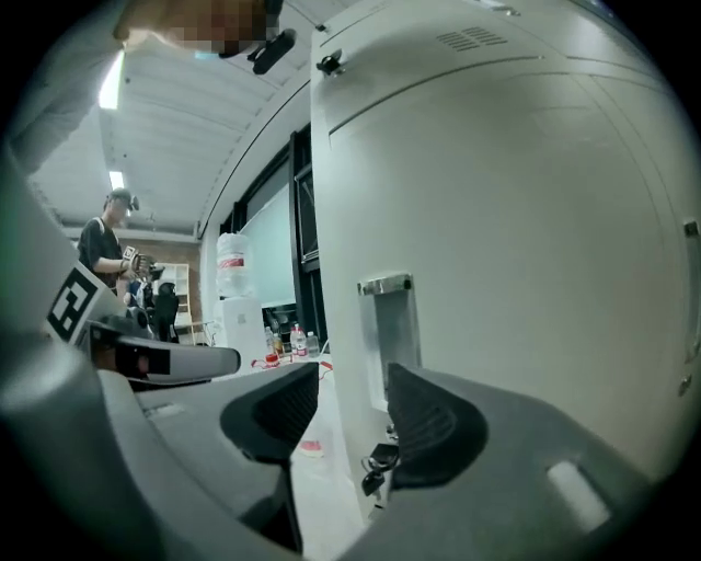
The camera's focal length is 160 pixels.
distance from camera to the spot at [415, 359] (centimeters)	11
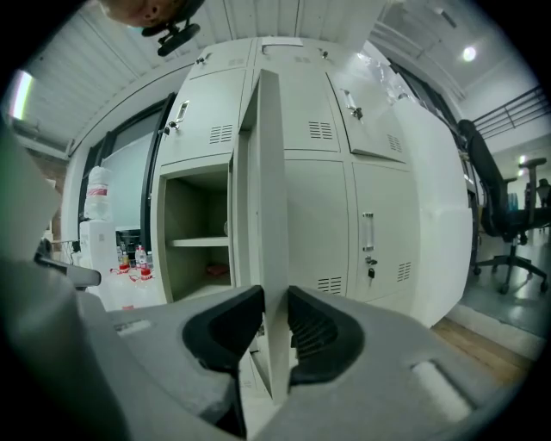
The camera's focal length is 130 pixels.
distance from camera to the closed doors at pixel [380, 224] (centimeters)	32
